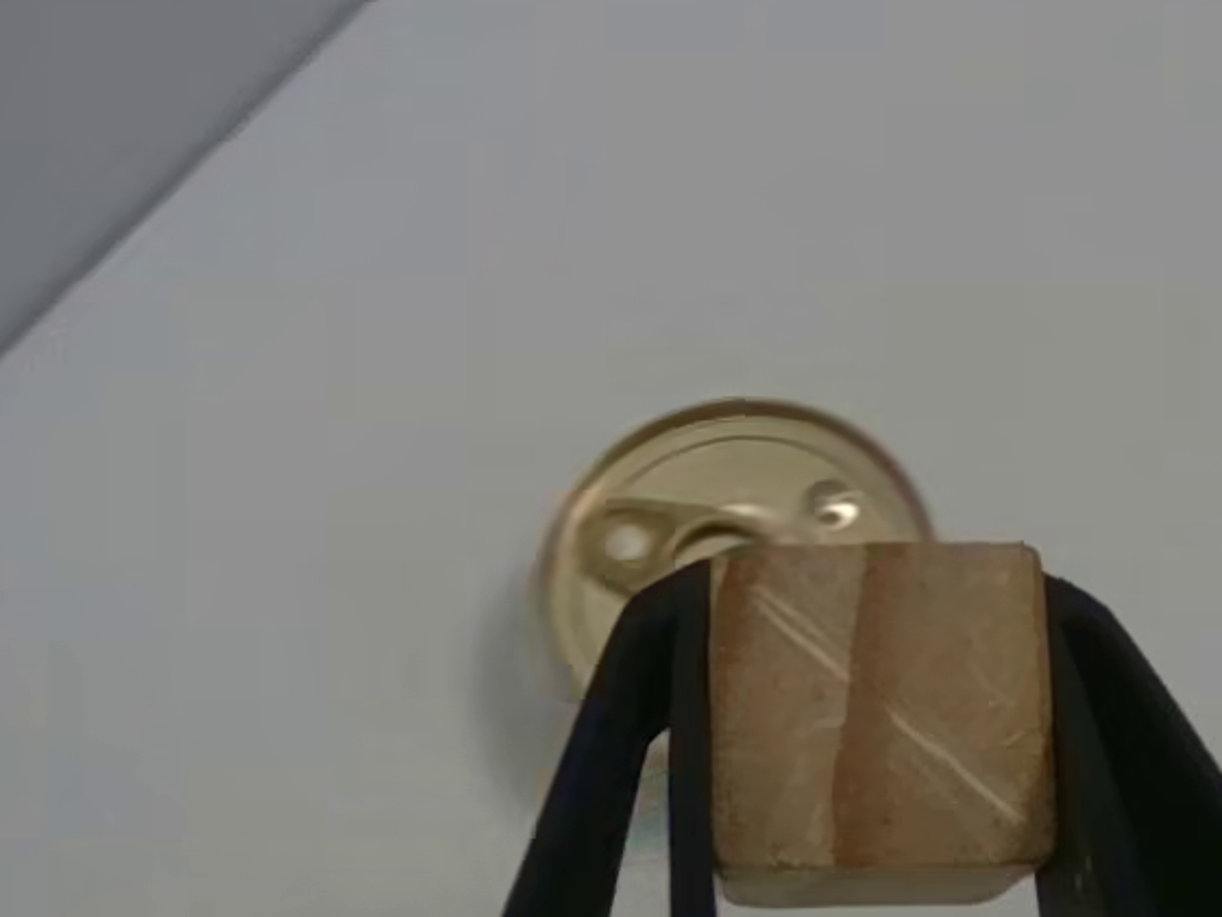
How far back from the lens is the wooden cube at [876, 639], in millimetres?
Around 105 mm.
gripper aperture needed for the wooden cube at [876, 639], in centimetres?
Around 2.4 cm.
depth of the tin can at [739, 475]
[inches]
Around 9.6 in.
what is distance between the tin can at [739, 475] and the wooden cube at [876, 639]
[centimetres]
Around 14.2 cm.
